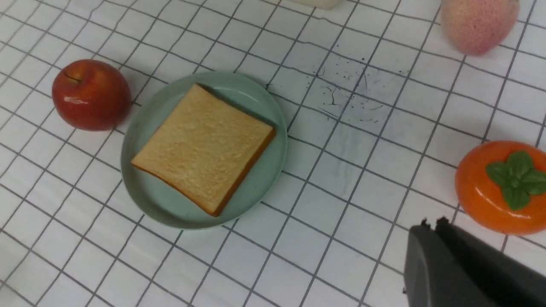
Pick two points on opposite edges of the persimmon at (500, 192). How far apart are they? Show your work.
Actual size ≈ 7.9 cm
Edge pixels: (500, 141), (500, 232)
Size in the image = 232 − 141 = 91 px
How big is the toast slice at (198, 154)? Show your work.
Actual size ≈ 10.7 cm
Edge pixels: (175, 188), (232, 106)
Size in the image = √((232 − 175)² + (188 − 106)²) = 100 px
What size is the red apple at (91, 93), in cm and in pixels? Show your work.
Actual size ≈ 7.8 cm
Edge pixels: (91, 59), (91, 130)
Size in the image = 130 − 59 = 71 px
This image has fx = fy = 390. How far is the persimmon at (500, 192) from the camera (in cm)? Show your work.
Depth = focal length × actual size / size in the image = 390 × 7.9 / 91 = 33.9 cm
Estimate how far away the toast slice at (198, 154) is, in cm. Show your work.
Depth = focal length × actual size / size in the image = 390 × 10.7 / 100 = 41.7 cm
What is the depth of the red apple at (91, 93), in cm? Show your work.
Depth = focal length × actual size / size in the image = 390 × 7.8 / 71 = 42.8 cm
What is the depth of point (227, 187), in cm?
38.6
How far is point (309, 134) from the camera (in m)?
0.430
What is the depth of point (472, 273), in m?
0.086
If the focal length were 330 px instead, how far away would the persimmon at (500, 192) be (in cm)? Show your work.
Depth = focal length × actual size / size in the image = 330 × 7.9 / 91 = 28.6 cm
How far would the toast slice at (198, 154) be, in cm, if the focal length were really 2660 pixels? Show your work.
Depth = focal length × actual size / size in the image = 2660 × 10.7 / 100 = 284.6 cm
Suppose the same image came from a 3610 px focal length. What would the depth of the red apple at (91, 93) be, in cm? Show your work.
Depth = focal length × actual size / size in the image = 3610 × 7.8 / 71 = 396.6 cm
